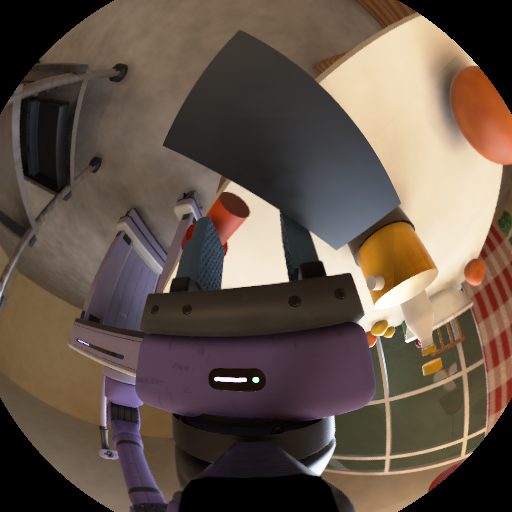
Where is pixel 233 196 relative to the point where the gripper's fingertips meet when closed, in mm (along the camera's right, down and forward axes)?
(-13, -28, 4)

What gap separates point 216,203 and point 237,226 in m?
0.024

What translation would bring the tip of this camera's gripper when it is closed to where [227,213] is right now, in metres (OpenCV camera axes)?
(-0.015, -0.010, -0.009)

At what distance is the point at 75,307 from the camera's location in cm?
306.9

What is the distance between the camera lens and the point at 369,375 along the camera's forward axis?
0.039 meters

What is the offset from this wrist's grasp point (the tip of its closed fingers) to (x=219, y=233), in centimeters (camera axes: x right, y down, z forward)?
(-2.3, 0.2, 0.5)

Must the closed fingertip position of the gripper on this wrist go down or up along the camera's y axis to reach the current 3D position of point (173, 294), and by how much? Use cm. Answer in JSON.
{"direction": "down", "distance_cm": 3.7}

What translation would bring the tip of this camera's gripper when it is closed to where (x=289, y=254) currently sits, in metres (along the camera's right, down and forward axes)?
(0.023, 0.019, -0.039)

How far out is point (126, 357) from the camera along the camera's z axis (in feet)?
1.220

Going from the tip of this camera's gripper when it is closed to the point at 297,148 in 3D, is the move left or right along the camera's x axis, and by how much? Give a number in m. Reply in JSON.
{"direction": "right", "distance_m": 0.021}

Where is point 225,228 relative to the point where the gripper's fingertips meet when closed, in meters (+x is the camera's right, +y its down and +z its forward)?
(-0.018, -0.001, 0.001)

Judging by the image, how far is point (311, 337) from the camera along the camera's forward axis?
0.052 metres

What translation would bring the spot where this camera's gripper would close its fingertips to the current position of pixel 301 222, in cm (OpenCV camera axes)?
(2.9, 0.3, -4.3)

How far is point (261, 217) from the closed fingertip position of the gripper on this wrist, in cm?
9.8

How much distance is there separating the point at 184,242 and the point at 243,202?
2.45 inches

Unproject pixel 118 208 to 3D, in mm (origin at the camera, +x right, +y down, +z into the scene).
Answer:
(-988, -341, 966)

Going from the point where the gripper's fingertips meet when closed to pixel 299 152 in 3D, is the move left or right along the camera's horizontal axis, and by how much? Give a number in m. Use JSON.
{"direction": "right", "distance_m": 0.022}

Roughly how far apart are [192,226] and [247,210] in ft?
0.186

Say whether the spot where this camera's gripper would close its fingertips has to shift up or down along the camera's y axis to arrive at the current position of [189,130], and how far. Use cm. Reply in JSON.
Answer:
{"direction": "up", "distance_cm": 2.6}

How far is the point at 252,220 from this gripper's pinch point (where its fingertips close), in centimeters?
10.0
